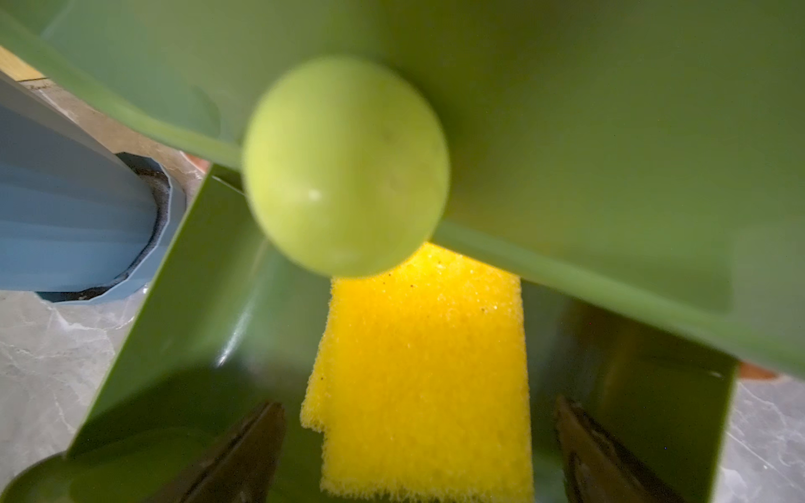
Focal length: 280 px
| the sponge at <418, 378> above/below tool axis (wrist cam) | up 0.011 m |
